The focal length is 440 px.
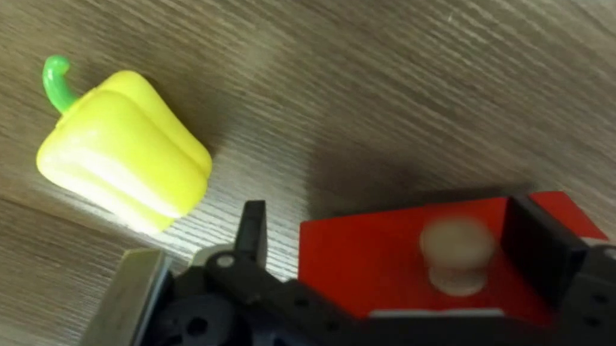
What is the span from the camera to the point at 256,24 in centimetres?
17.5

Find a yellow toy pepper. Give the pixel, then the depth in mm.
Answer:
(127, 149), 159 mm

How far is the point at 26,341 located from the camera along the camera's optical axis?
0.881ft

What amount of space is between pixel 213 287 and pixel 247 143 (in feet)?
0.33

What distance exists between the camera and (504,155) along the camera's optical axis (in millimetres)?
196

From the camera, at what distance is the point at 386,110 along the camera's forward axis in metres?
0.19

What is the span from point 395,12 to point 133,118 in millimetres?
107

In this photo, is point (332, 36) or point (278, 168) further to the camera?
point (278, 168)

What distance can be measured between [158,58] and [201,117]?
30mm

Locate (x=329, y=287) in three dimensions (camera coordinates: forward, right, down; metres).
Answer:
(0.164, 0.008, 0.043)

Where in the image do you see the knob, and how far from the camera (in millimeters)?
(459, 253), 153 millimeters

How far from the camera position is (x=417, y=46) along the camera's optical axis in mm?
176

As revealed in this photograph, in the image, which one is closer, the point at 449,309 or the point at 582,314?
the point at 582,314

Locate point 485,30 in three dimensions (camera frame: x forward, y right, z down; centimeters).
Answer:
(17.1, 7.0, -5.6)

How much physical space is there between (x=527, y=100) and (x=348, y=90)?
0.247 ft

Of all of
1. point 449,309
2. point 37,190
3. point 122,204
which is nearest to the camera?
point 449,309

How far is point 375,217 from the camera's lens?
0.664 ft

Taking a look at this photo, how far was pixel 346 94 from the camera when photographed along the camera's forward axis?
0.19 meters

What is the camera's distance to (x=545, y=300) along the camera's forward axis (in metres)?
0.13
